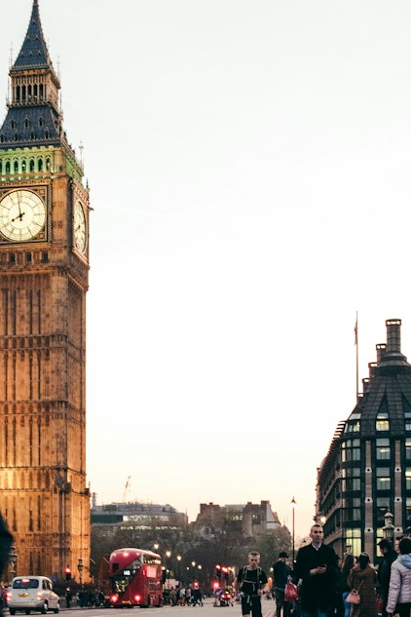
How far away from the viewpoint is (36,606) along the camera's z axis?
42.7m

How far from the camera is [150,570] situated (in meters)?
62.4

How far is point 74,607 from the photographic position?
67.8 m

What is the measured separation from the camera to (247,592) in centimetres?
1909

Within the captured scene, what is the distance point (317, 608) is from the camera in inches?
613

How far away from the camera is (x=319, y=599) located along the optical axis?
51.2 feet

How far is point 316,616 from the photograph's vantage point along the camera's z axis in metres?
15.8

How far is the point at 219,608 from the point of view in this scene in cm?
6634
